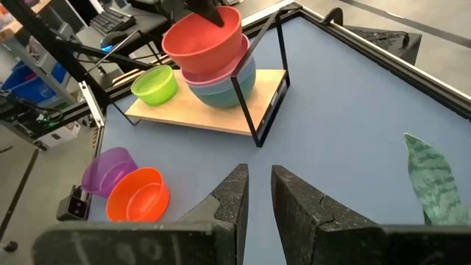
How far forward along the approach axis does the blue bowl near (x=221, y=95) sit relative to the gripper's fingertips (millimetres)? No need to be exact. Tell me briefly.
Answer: Close to 348 millimetres.
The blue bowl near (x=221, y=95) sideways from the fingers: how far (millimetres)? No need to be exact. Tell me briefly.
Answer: Probably 44 millimetres to the left.
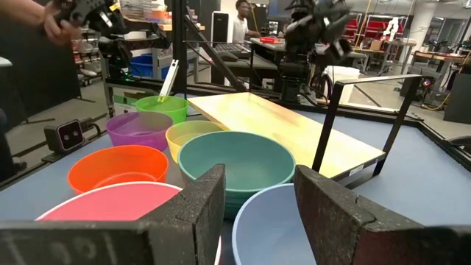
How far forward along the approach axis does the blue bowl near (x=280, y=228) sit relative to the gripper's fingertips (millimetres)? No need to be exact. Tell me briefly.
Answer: Close to 128 millimetres.
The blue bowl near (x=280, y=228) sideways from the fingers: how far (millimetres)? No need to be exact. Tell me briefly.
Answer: Probably 39 millimetres to the right.
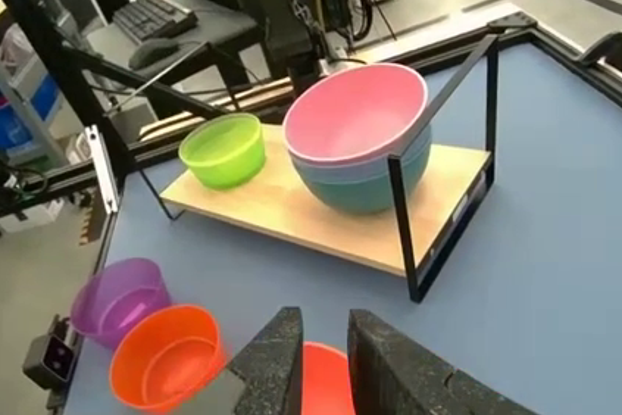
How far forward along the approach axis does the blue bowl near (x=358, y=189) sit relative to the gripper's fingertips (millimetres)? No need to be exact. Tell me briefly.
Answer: Close to 347 millimetres.
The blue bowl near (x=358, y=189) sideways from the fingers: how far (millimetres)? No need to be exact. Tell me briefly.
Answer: Probably 61 millimetres to the right.
